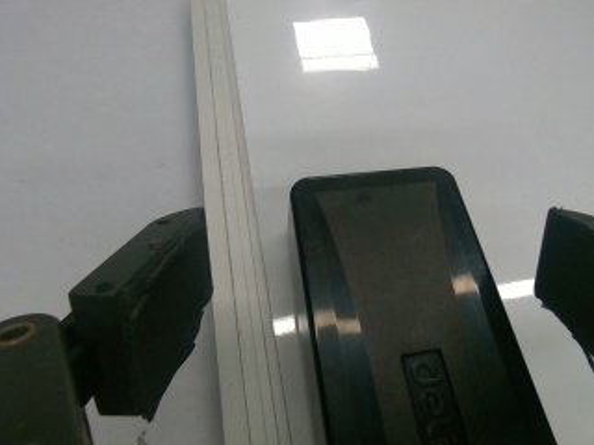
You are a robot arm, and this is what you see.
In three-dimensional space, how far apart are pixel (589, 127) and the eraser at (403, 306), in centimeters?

Somewhere around 15.4 centimeters.

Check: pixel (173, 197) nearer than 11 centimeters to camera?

no

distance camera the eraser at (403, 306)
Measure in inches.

Close to 3.8 inches.

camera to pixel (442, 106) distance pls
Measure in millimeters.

182 millimeters, roughly.

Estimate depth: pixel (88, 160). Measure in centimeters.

Looks like 16.7 centimeters.

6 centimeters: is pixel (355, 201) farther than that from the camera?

yes

